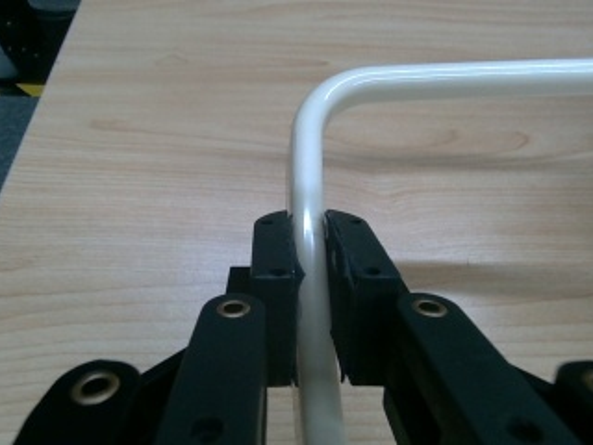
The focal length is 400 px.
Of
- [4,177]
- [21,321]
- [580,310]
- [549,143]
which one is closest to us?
[21,321]

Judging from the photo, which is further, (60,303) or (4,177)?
(4,177)

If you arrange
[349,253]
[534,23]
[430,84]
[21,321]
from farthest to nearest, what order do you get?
[534,23] → [21,321] → [430,84] → [349,253]

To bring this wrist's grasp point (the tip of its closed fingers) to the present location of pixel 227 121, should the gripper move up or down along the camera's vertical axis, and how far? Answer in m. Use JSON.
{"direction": "up", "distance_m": 0.067}

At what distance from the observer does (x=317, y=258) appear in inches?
3.78

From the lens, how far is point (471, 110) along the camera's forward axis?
0.835ft

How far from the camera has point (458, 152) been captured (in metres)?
0.236

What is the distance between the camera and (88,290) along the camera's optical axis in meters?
0.179

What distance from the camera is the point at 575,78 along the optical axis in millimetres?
136

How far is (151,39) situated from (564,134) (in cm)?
26.9

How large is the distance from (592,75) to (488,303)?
0.102 m

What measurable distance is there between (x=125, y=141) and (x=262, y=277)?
0.181 meters

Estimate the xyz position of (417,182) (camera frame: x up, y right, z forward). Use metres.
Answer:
(0.022, 0.065, 0.224)

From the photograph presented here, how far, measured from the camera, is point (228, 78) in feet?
0.832

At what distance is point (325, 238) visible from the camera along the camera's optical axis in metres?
0.100

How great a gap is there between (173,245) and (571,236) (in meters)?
0.201

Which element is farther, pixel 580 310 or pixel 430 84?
pixel 580 310

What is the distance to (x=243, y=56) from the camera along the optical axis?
265mm

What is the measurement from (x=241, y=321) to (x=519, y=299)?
0.171m

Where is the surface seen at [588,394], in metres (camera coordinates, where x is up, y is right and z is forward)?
(-0.023, 0.039, 0.056)

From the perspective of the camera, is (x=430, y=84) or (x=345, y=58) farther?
(x=345, y=58)

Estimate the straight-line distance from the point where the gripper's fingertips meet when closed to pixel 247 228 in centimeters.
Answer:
9.1

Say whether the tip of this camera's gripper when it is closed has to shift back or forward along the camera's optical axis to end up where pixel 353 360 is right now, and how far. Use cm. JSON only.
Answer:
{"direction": "back", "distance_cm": 3.5}

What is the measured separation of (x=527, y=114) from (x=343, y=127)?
115mm

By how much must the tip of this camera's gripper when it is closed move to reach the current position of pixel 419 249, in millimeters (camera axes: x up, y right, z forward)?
(-6, 59, 90)

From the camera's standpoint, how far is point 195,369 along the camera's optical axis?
56mm

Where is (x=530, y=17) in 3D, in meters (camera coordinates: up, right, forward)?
(0.151, 0.171, 0.307)
